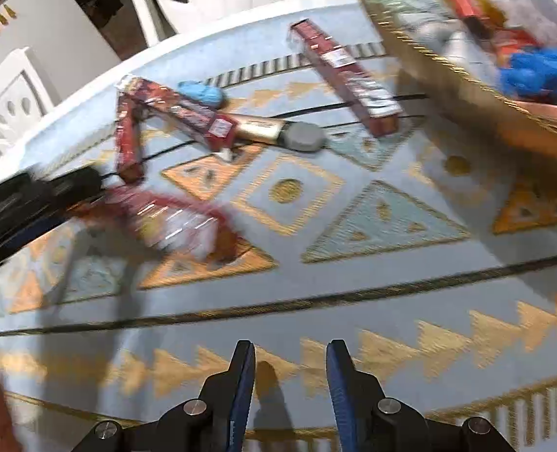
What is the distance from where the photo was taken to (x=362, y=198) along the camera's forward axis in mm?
167

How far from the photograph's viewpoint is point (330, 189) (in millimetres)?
175

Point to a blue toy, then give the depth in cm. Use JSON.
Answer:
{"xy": [201, 92], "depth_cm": 24.7}

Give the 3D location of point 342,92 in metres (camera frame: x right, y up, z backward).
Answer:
(0.046, 0.103, -0.209)

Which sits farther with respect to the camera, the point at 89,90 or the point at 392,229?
the point at 89,90

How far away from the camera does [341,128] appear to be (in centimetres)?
19.8

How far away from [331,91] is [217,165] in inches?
4.19

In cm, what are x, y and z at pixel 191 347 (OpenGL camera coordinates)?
(-4.9, -6.6, -15.2)

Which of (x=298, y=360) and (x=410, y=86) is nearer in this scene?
(x=298, y=360)

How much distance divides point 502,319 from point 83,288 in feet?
0.928

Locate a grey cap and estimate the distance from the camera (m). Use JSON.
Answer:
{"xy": [306, 137], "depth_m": 0.193}

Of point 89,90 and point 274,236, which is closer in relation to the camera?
point 274,236

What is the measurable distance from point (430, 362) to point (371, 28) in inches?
12.59

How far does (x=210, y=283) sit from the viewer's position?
6.61 inches

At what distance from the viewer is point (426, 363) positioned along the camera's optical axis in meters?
0.116

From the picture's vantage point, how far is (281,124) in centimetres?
20.3

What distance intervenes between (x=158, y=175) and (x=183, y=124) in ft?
0.149

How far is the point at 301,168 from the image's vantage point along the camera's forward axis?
7.43 inches

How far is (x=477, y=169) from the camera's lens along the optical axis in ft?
0.514
